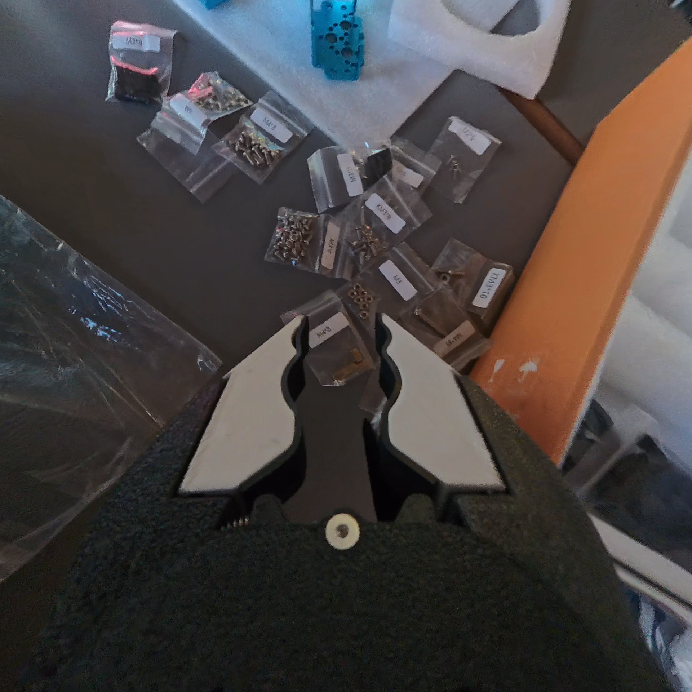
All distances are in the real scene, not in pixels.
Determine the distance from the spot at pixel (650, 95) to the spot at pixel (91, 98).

~35.0 cm

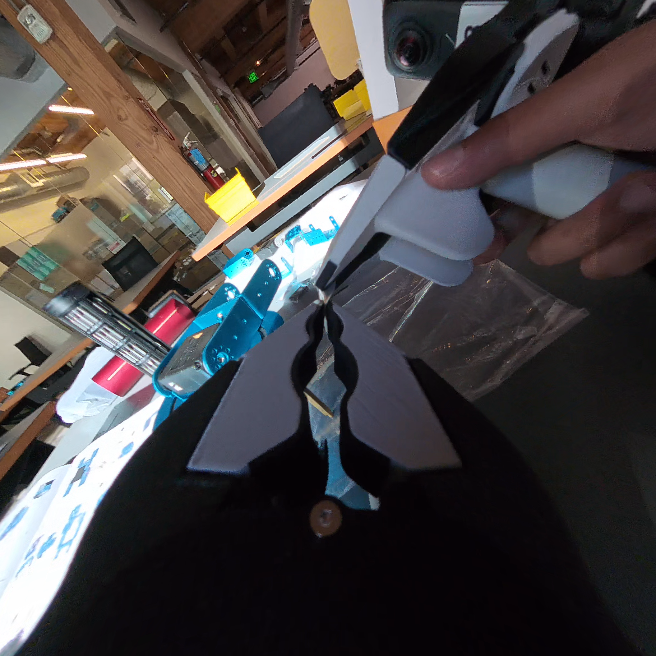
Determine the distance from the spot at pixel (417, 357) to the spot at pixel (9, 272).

~588.5 cm

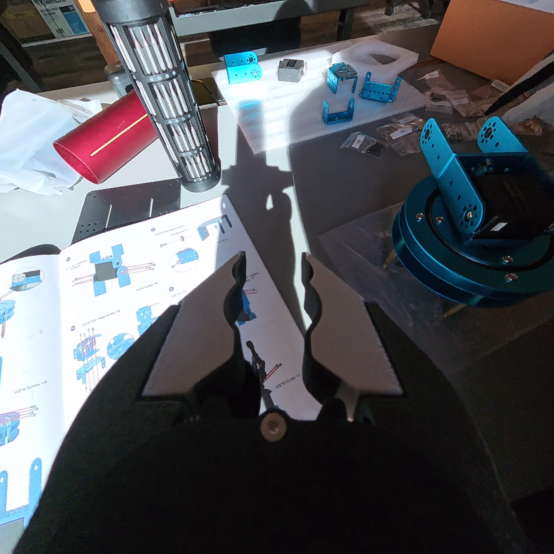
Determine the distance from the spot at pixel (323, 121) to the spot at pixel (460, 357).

~37.3 cm

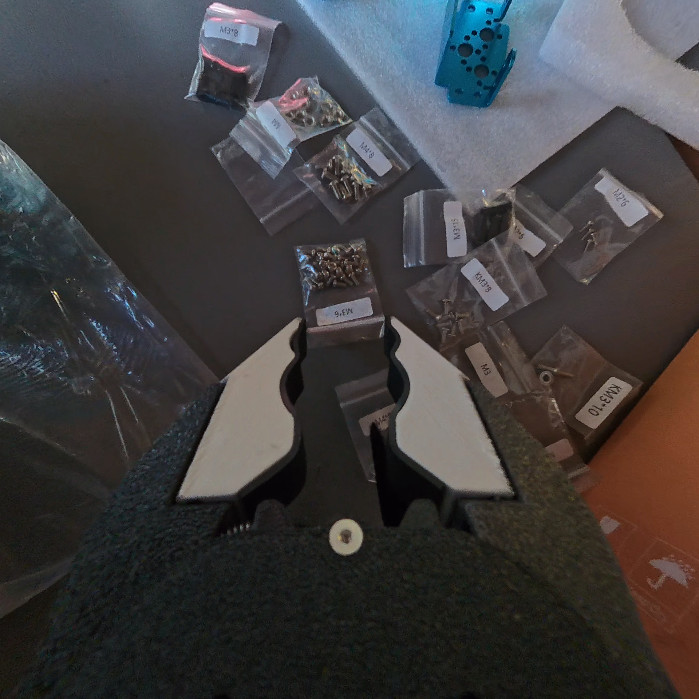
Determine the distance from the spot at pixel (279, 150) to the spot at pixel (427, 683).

~19.7 cm

